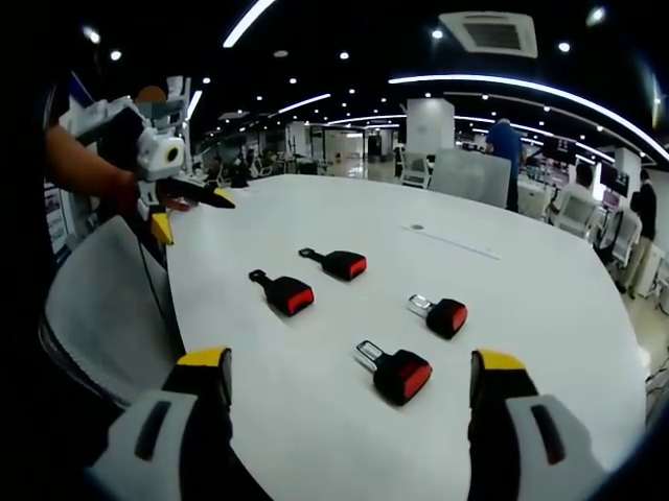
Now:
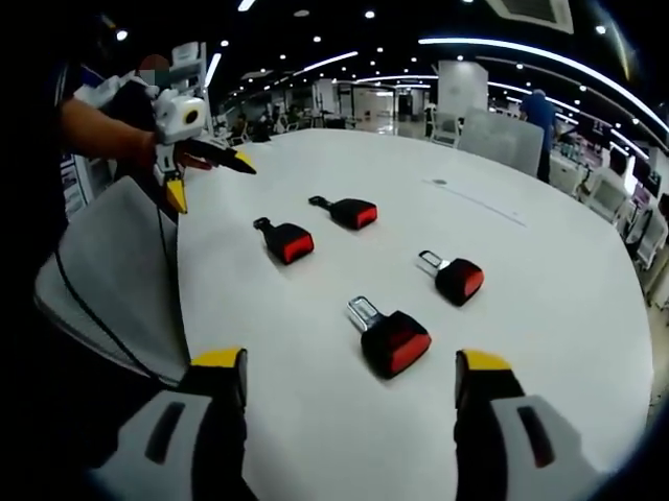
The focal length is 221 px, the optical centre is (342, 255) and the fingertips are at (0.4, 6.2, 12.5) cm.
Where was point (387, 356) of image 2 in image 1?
[400, 385]
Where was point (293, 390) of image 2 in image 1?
[317, 426]
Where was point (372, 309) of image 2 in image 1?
[378, 350]
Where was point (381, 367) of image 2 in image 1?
[393, 397]
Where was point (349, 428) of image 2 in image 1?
[375, 450]
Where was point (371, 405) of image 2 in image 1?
[389, 429]
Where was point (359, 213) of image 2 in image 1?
[350, 265]
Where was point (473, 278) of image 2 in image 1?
[458, 314]
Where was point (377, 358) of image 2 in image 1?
[389, 390]
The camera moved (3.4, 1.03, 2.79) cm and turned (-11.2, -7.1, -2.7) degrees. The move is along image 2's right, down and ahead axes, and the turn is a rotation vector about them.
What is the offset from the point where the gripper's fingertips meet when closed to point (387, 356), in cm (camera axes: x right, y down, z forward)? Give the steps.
Match in image 1: (400, 385)
Lens distortion: too large to triangulate
Estimated depth ~ 15.5 cm
Right of the camera ~ 3.5 cm
Down from the camera ~ 7.8 cm
Offset = (right, down, depth) - fingertips = (3.5, 7.8, 15.5) - (0.4, 6.2, 12.5) = (3.1, 1.6, 3.0) cm
Would closing now pinch that exact spot? no
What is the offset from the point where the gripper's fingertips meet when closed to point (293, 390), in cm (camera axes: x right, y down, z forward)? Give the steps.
Match in image 1: (317, 426)
Lens distortion: large, but it has little effect on this depth
With the camera's turn undone = (317, 426) rotated by (11.2, 7.1, 2.7) degrees = (340, 364)
Disparity in x = 340 - 293 = 47 px
Pixels from centre = 340 - 342 = -2 px
Depth = (focal length * move right - pixels from centre * move ahead) / disparity = (221 * 3.4 - (-2) * 2.79) / 47 = (751.4 - (-5.58)) / 47 = 756.98 / 47 = 16.1 cm
Right of the camera ~ -4.2 cm
Down from the camera ~ 11.6 cm
Offset = (right, down, depth) - fingertips = (-4.2, 11.6, 16.1) - (0.4, 6.2, 12.5) = (-4.6, 5.4, 3.6) cm
Would closing now pinch that exact spot? no
